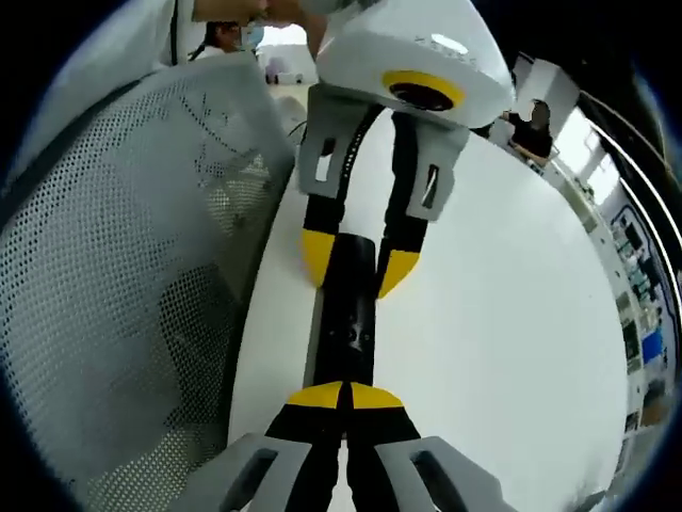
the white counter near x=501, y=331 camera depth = 7.2 inches.
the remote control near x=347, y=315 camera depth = 5.9 inches.
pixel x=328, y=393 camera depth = 3.6 inches.
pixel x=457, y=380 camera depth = 5.9 inches.
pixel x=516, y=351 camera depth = 6.8 inches.
